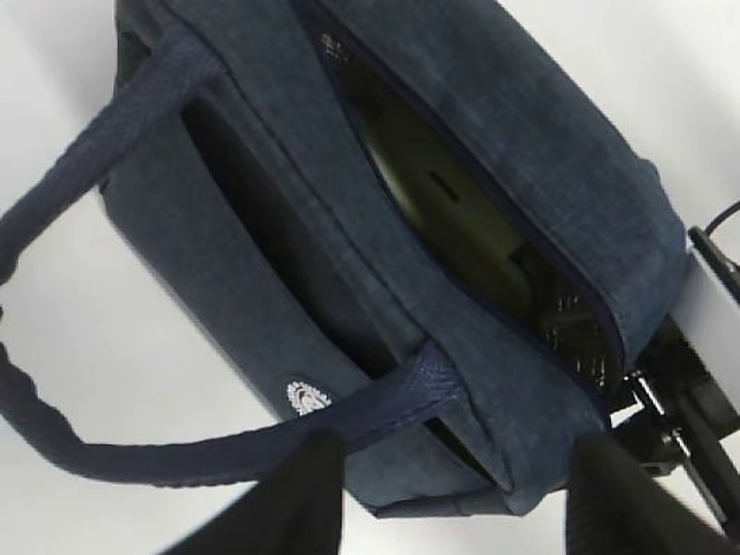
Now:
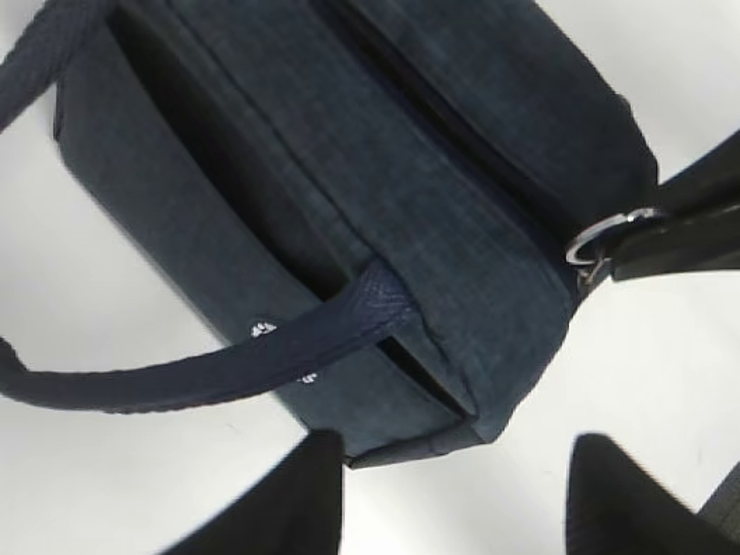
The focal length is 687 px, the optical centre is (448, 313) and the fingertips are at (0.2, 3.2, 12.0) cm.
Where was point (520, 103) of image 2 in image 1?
[551, 169]
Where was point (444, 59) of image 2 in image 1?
[481, 126]
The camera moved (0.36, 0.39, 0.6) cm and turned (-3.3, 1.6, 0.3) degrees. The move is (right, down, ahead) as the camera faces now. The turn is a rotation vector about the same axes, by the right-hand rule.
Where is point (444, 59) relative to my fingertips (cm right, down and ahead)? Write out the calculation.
Match in image 1: (481, 126)
Lens distortion: small, but there's too little parallax to triangulate reliably
Depth: about 20.4 cm
Right of the camera = (x - centre x) * depth / focal length = (444 - 448) * 20.4 / 687 = -0.1 cm
Down from the camera = (y - centre y) * depth / focal length = (59 - 313) * 20.4 / 687 = -7.5 cm
From the fingertips = (right, down, depth) - fingertips = (-0.1, -7.5, 20.4) - (0.2, 3.2, 12.0) = (-0.3, -10.7, 8.4) cm
Would the fingertips close on that exact spot? no
